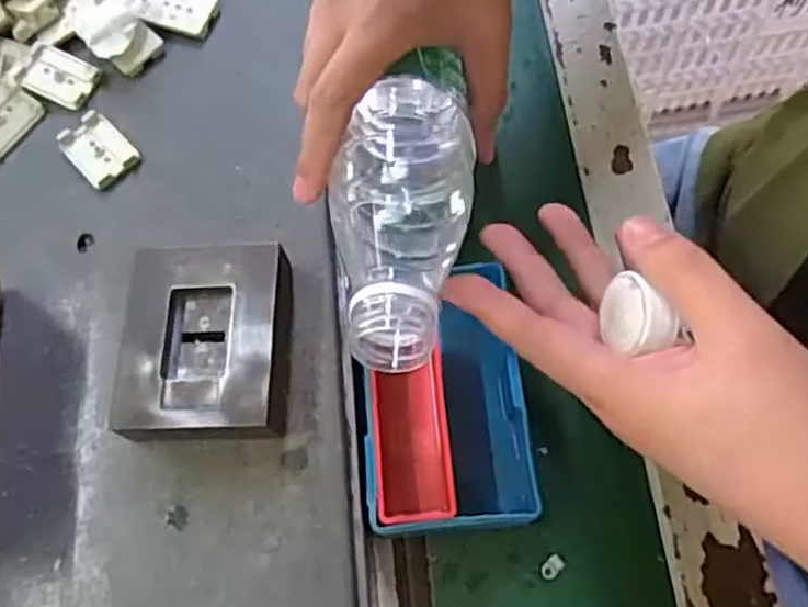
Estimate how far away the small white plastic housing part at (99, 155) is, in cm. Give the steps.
Endpoints: (83, 113), (131, 171)
Real span ≈ 3.8 cm
Span in the image = √((131 - 83)² + (171 - 113)²) = 75 px
Focal length ≈ 780 px
Depth = focal length · real span / span in the image = 780 · 3.8 / 75 = 39.5 cm
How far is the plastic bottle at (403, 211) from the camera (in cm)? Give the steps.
Endpoints: (407, 55), (405, 373)
Real span ≈ 12.6 cm
Span in the image = √((407 - 405)² + (373 - 55)²) = 318 px
Depth = focal length · real span / span in the image = 780 · 12.6 / 318 = 30.9 cm
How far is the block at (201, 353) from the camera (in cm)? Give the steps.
Endpoints: (204, 245), (203, 437)
Real span ≈ 8.3 cm
Span in the image = √((204 - 203)² + (437 - 245)²) = 192 px
Depth = focal length · real span / span in the image = 780 · 8.3 / 192 = 33.7 cm
